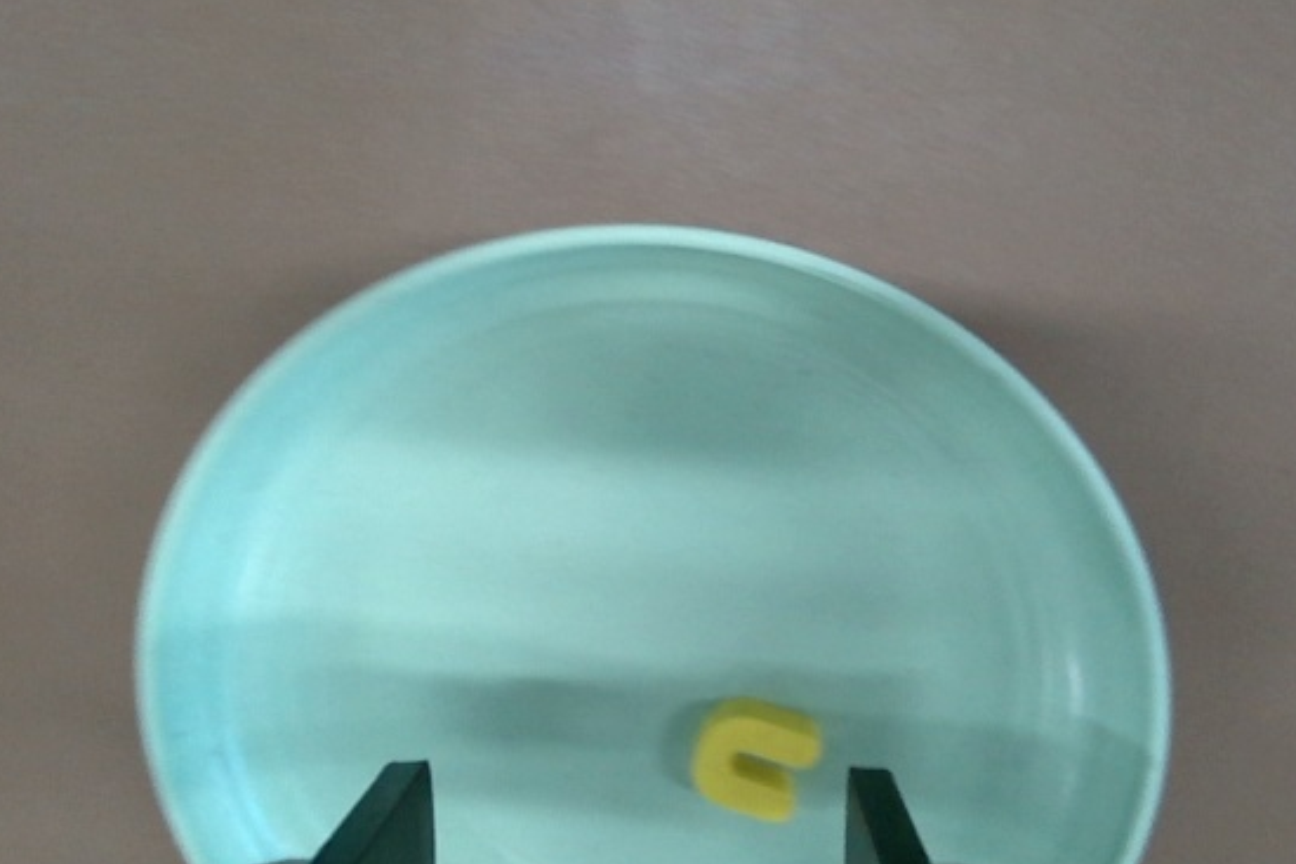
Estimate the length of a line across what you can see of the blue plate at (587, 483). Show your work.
Physical span: about 18.9 cm
Edge pixels: (140, 630), (1160, 630)
Span in the image = 1160 - 140 = 1020 px
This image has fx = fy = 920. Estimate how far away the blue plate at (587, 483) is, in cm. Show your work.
Depth = focal length * physical span / span in the image = 920 * 18.9 / 1020 = 17.0 cm
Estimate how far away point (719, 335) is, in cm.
17.3
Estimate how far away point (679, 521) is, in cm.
18.7
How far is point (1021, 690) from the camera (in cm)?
18.8
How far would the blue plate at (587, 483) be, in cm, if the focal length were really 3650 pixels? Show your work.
Depth = focal length * physical span / span in the image = 3650 * 18.9 / 1020 = 67.6 cm
